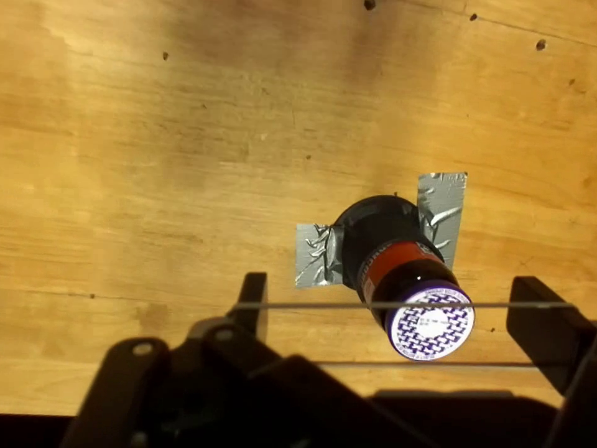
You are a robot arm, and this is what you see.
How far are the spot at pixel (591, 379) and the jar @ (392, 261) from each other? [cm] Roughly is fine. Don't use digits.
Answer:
twenty-seven centimetres
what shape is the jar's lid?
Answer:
Round
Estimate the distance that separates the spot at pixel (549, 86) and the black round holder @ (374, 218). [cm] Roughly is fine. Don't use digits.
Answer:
twenty centimetres
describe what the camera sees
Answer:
A dark jar with a purple and white patterned lid sits in a black holder taped to a wooden surface, with black gripper parts along the bottom of the view.
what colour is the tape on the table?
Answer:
Silver-grey
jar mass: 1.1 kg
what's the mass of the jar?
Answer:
The jar's mass is 1.1 kg.
